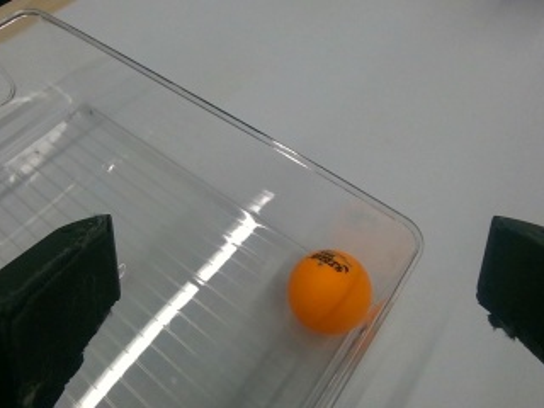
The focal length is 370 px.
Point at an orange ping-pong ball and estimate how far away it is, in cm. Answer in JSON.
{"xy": [330, 289], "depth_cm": 16.5}
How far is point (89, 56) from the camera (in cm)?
33.0
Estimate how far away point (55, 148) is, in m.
0.27
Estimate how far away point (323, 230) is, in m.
0.23
